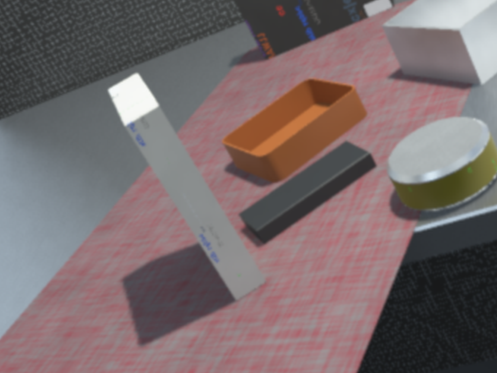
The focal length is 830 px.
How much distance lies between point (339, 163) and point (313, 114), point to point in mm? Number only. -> 165
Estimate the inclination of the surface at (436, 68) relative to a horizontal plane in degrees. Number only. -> 90
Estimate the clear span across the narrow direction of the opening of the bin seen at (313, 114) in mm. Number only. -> 97
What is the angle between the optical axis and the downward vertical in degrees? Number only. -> 66
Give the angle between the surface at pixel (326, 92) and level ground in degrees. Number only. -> 90
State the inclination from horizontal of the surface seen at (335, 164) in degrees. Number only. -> 1
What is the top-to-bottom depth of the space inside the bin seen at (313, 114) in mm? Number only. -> 30
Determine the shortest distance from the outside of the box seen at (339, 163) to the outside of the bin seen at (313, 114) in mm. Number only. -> 38
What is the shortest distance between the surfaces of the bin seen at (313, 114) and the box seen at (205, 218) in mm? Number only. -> 68
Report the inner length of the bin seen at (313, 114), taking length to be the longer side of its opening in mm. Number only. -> 120
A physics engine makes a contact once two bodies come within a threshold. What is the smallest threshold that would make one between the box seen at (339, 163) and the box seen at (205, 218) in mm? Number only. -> 11
